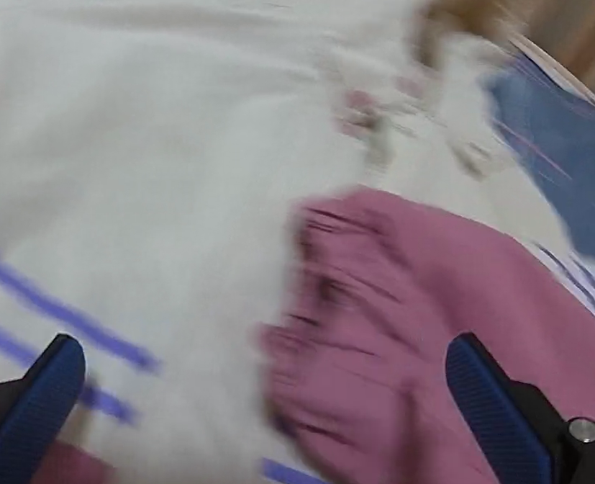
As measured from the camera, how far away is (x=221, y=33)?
265 mm

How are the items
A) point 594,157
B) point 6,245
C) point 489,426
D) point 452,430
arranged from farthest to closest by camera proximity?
point 594,157 → point 452,430 → point 6,245 → point 489,426

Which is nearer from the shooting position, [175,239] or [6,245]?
[6,245]

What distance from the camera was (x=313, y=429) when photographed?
161 mm

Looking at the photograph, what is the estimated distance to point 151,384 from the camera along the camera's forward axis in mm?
140

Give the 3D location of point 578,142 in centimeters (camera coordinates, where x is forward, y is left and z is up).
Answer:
(57.9, -44.0, 14.5)

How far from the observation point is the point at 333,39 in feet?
1.031

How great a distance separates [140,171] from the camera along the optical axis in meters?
0.184

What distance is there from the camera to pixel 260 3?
29.9cm

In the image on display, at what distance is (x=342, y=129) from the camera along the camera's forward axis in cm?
30.6

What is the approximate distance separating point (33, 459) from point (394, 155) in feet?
0.899

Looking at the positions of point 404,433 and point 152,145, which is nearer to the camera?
point 404,433

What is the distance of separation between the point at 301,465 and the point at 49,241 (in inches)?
4.95

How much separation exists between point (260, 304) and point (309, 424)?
59mm

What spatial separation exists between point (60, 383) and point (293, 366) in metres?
0.086

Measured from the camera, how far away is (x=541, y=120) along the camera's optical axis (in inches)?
22.27

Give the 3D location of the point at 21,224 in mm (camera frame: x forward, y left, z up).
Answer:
(129, 93, 5)

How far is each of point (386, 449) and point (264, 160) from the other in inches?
6.34

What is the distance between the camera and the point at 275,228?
8.67 inches

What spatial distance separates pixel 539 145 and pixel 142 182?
0.508 meters

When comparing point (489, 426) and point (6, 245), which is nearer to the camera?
point (489, 426)

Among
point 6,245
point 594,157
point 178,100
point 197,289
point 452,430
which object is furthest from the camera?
point 594,157

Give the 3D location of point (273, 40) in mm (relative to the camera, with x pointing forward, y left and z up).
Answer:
(289, 16, 141)
